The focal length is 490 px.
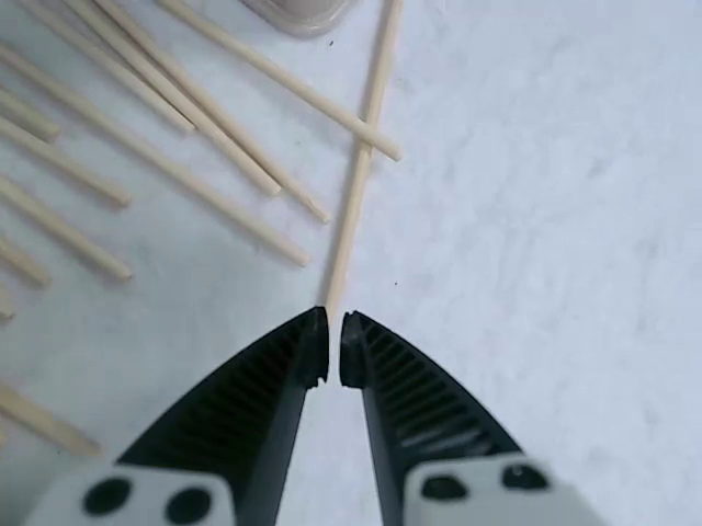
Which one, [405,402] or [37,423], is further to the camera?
[37,423]

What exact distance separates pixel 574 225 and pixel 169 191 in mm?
161

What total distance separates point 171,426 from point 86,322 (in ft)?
0.318

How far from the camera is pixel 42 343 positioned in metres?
0.164

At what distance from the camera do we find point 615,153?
21.6cm

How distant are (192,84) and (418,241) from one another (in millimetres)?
104

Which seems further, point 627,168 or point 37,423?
point 627,168

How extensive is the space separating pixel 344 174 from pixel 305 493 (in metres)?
0.117

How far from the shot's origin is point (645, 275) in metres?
0.207

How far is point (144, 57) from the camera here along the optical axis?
0.186 metres

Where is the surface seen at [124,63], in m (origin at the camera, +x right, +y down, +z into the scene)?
(-0.088, -0.075, 0.186)

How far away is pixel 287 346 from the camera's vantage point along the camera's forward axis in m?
0.120

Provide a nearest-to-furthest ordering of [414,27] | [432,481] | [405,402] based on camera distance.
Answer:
[432,481]
[405,402]
[414,27]

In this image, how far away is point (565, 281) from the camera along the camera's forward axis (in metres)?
0.201

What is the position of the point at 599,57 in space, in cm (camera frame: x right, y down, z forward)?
(10.8, -9.3, 22.3)

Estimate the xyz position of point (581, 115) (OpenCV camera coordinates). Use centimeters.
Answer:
(9.7, -6.4, 21.6)

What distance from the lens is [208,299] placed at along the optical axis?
176mm

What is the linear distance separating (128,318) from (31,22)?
118mm

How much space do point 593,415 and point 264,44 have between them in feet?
0.638

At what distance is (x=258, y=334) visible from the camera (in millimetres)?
177

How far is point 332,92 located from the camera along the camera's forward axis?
0.651ft

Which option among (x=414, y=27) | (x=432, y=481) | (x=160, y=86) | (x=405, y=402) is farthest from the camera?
(x=414, y=27)
